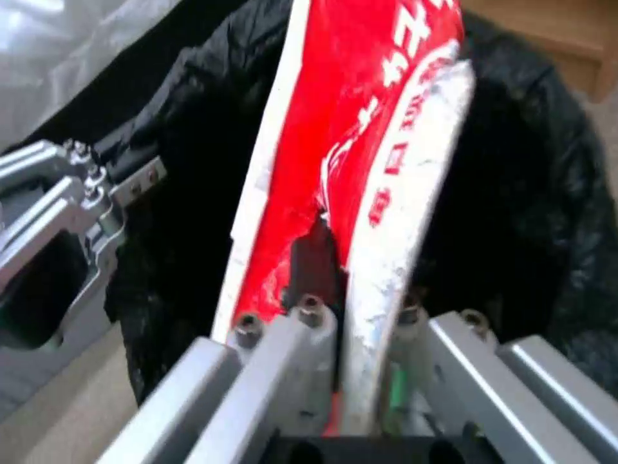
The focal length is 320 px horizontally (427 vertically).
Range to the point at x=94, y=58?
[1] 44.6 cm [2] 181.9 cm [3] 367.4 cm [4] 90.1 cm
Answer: [1]
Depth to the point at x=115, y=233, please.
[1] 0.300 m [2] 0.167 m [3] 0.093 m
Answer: [2]
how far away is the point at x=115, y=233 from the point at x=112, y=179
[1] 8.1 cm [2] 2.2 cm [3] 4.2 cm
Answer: [2]
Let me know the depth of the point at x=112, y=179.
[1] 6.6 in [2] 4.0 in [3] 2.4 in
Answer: [1]
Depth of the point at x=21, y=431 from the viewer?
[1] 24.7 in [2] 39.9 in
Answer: [1]
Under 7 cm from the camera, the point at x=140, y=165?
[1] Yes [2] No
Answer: [2]
